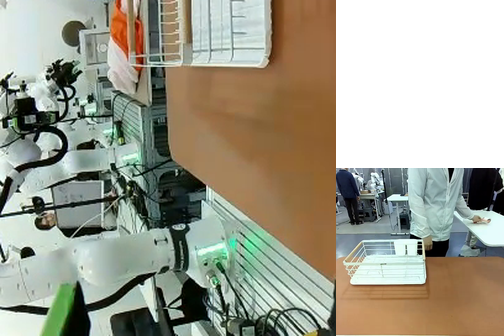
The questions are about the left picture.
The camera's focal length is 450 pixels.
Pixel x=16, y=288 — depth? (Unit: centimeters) It's 101.8 cm away.
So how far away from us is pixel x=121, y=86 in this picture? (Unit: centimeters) Depth: 227.0 cm.
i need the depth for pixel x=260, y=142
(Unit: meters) Roughly 0.729 m.
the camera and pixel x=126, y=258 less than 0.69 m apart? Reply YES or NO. NO
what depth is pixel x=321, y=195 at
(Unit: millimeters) Somewhere near 569 mm.
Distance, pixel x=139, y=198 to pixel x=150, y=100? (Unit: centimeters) Close to 54.4 cm.
